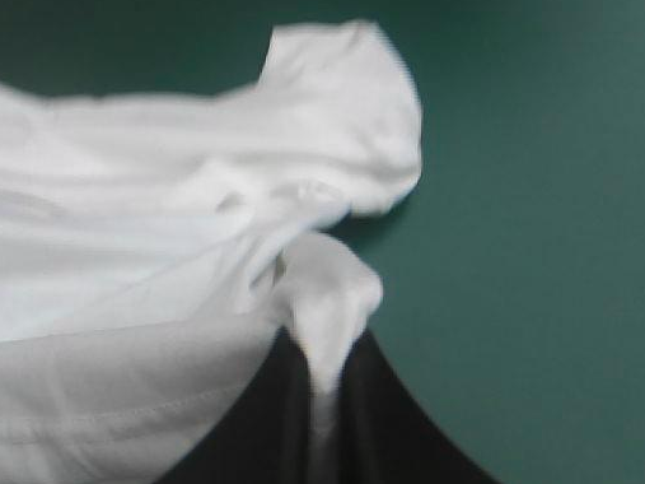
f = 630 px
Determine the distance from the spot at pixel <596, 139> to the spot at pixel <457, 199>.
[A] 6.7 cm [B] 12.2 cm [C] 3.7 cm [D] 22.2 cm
[B]

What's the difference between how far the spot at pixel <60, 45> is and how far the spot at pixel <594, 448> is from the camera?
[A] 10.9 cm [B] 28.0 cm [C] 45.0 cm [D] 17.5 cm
[A]

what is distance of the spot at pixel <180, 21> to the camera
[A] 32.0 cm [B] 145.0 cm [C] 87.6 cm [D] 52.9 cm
[D]

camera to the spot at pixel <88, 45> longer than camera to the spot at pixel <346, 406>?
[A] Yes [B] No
[A]

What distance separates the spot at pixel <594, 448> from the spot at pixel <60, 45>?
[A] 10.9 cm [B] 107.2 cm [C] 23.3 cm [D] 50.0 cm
[D]

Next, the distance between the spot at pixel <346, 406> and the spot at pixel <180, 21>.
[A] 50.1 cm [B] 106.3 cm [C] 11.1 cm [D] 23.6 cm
[A]

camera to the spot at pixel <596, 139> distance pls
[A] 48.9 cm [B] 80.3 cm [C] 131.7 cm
[A]

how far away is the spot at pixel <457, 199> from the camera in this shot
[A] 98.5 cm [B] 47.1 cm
[B]

